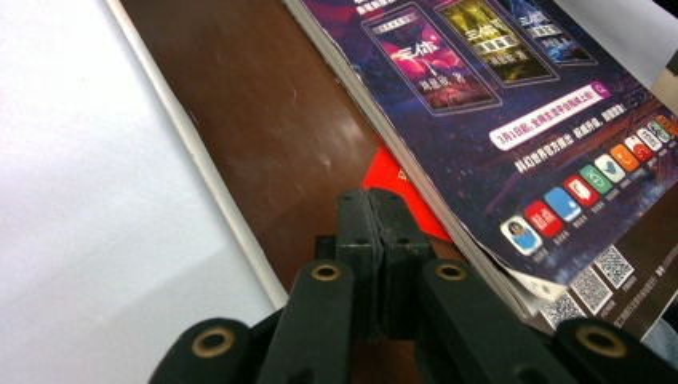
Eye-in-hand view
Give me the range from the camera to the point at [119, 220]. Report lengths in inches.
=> 4.2 in.
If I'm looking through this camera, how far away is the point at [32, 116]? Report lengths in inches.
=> 4.4 in.
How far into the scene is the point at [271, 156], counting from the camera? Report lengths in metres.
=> 0.125 m.
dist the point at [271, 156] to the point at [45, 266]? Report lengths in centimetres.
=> 7.3 cm.
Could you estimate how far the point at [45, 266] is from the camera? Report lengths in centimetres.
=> 9.6 cm.
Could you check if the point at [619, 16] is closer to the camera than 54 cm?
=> Yes.
